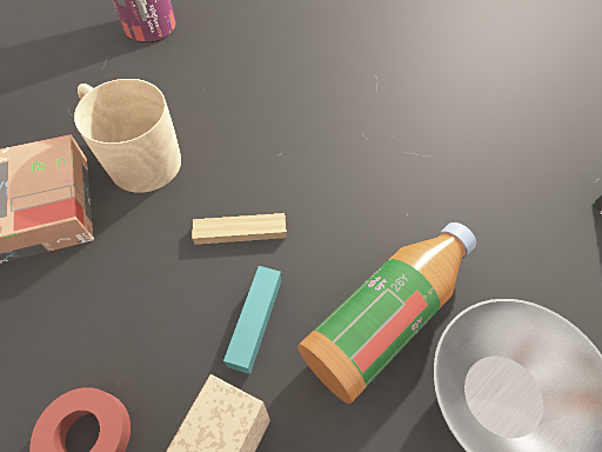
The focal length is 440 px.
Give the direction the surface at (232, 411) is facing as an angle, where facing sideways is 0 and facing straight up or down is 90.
About 90 degrees.
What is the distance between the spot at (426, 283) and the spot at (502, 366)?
About 9.7 cm.
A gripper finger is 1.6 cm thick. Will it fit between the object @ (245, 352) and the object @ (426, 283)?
Yes.
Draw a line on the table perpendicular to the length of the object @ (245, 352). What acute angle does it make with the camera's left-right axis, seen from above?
About 15 degrees.
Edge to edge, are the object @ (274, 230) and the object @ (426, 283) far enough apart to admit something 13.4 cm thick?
No.
